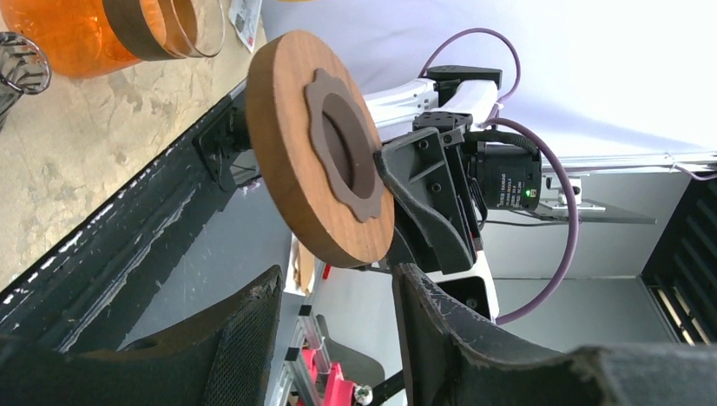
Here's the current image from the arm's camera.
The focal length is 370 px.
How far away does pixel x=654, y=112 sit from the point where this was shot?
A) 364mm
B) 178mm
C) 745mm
C)

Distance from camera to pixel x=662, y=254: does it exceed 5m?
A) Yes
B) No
B)

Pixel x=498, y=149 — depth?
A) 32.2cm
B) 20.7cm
A)

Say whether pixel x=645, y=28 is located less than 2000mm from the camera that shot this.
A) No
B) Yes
B)

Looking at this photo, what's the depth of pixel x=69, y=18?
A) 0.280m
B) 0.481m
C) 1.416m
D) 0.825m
A)

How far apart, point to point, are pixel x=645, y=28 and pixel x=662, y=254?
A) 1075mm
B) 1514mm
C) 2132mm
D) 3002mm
D)

